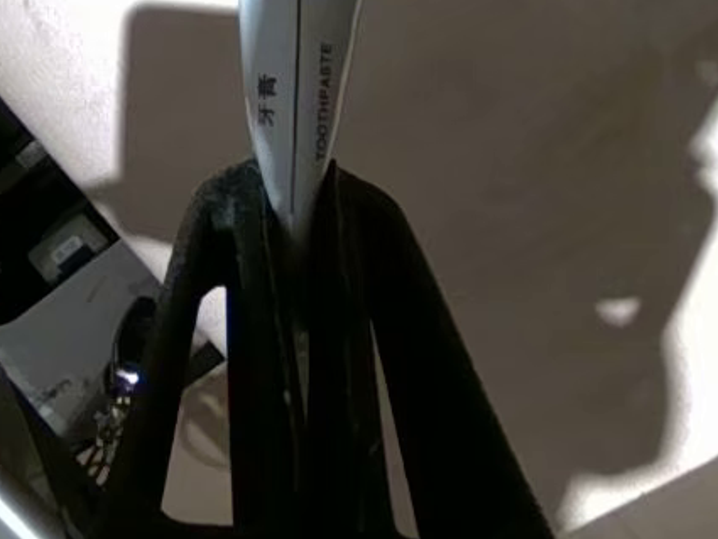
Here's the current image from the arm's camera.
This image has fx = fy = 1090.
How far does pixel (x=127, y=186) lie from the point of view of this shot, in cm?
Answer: 24.8cm.
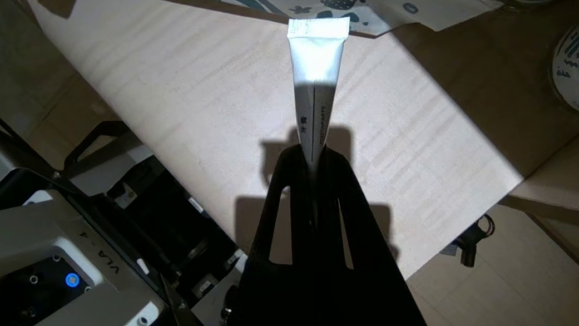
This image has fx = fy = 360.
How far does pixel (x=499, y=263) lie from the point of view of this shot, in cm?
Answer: 108.9cm.
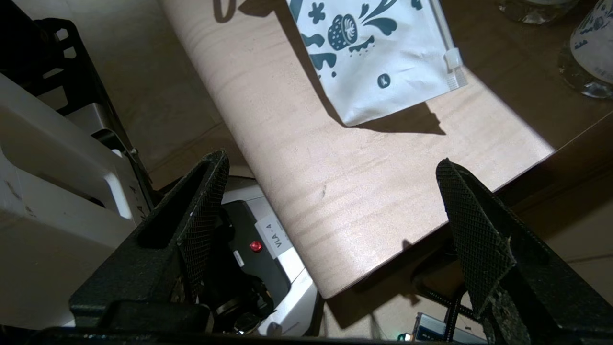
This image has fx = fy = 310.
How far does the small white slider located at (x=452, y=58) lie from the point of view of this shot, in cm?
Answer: 18.9cm.
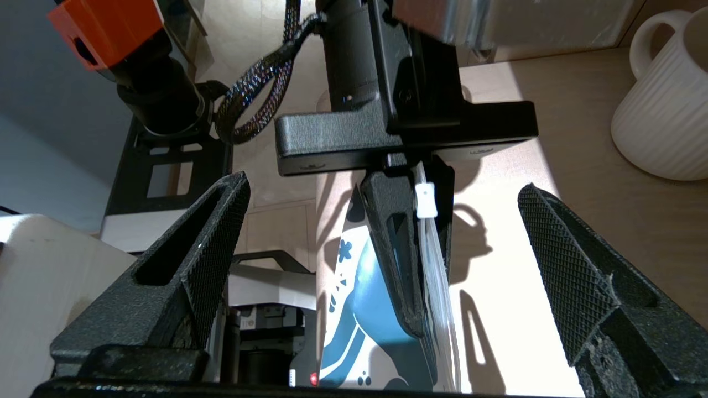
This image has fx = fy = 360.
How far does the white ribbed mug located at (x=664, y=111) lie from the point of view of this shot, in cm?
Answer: 24.9cm.
